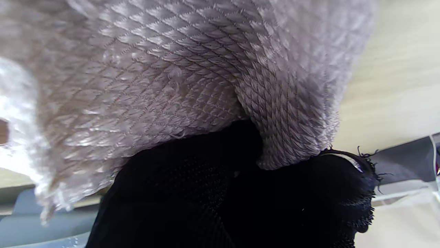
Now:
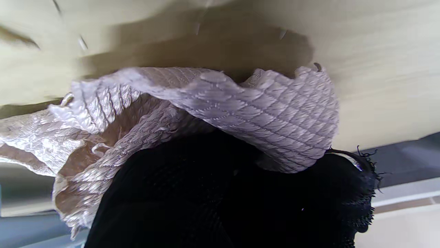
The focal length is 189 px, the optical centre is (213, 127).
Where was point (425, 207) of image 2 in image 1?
[377, 207]
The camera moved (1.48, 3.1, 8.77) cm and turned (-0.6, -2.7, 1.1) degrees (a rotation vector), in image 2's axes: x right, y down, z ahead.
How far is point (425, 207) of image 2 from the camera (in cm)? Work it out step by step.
Match in image 1: (377, 207)
Lens distortion: too large to triangulate
Depth by eye ≈ 38.5 cm
